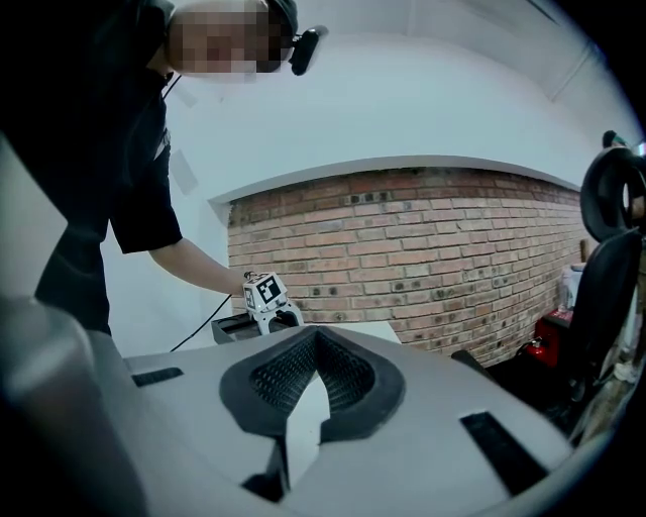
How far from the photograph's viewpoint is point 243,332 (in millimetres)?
462

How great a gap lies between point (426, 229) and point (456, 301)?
1.207 ft

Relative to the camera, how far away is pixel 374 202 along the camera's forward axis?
0.658m

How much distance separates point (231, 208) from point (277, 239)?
391 mm

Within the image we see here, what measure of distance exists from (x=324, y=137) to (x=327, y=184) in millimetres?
216

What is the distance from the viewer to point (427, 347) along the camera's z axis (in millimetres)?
565

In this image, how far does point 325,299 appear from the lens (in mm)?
679

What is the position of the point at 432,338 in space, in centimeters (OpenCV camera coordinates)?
(51.9, 39.7, 56.4)

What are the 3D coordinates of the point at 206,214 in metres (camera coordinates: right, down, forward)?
(-0.618, -0.212, 0.687)

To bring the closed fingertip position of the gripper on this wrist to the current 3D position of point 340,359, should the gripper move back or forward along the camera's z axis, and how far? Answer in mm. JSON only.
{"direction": "back", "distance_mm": 28}

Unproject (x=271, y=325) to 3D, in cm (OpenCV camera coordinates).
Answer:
(-12.7, 18.0, 34.9)

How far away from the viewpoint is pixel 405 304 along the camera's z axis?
605 millimetres

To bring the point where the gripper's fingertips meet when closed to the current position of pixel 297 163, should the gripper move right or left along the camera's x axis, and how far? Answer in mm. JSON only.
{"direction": "left", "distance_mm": 98}

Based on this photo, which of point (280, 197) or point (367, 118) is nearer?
point (367, 118)

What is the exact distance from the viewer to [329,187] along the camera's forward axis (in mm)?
706

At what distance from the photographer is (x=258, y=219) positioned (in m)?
0.777

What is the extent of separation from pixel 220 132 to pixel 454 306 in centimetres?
161.6

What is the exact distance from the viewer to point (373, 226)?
65.4 cm

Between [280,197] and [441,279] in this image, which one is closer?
[441,279]

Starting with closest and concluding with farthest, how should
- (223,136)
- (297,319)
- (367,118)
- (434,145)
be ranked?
(297,319)
(434,145)
(367,118)
(223,136)

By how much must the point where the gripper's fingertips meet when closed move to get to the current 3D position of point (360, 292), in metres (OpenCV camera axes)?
(0.180, 0.117, 0.542)

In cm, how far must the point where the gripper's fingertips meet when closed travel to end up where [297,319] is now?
32.3

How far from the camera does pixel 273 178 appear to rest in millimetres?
622

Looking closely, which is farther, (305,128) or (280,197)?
(280,197)

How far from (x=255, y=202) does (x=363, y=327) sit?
2.735 ft

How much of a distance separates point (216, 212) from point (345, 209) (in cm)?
72.1

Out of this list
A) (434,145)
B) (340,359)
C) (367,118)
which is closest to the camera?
(340,359)
